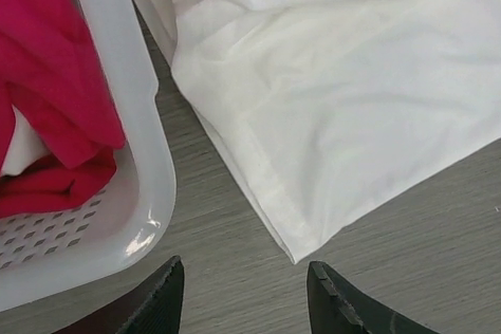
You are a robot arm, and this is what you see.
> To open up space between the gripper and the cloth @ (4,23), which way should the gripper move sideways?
right
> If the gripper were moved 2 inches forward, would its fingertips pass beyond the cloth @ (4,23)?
no
